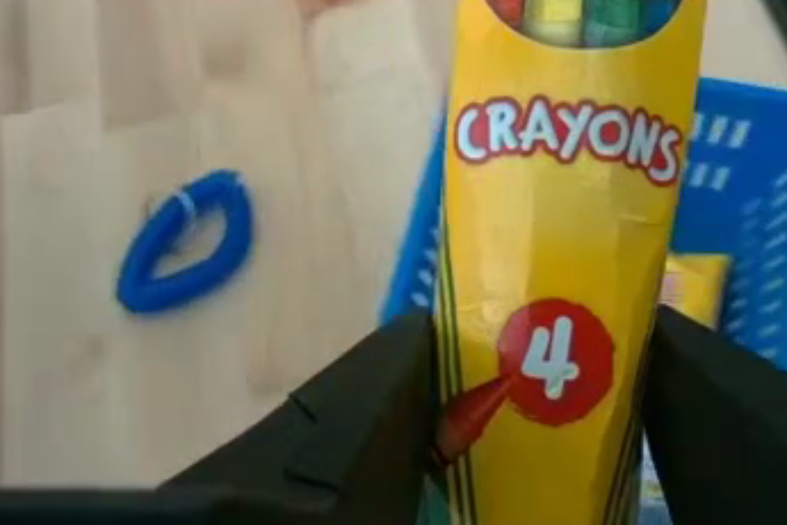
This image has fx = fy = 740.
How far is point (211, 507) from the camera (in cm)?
3.5
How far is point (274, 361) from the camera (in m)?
0.257
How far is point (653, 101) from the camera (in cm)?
8.9
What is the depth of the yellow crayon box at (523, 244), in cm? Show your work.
Real span ≈ 2.7 cm
Edges: (442, 237), (664, 257)
Span in the image = √((664 − 442)² + (257 − 237)²) = 223 px
Distance = focal length × real span ÷ span in the image = 740 × 2.7 ÷ 223 = 9.0 cm
